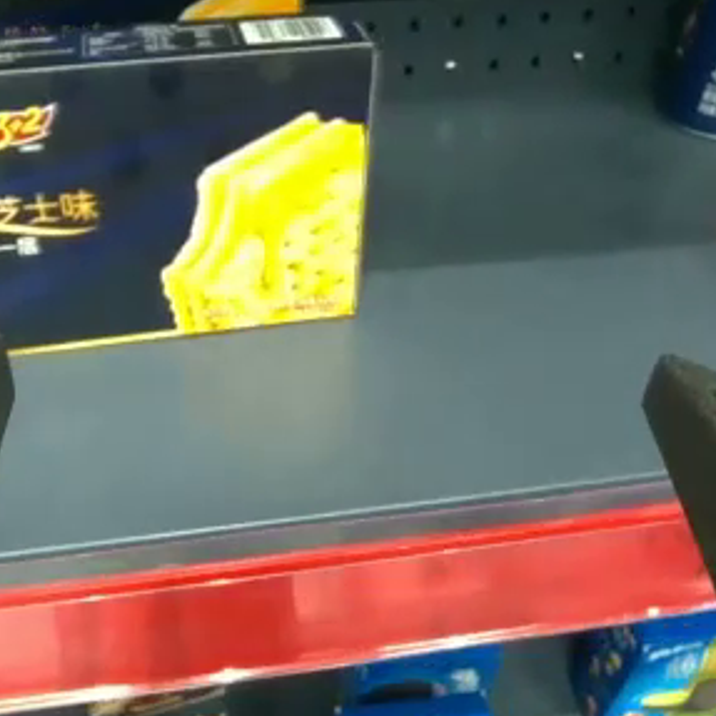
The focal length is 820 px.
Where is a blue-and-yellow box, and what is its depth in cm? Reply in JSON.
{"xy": [118, 168], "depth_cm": 23.9}
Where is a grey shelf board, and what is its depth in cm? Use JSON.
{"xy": [595, 240], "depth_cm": 34.4}
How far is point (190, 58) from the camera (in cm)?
22.4
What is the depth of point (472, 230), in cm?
34.6
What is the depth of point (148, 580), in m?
0.22
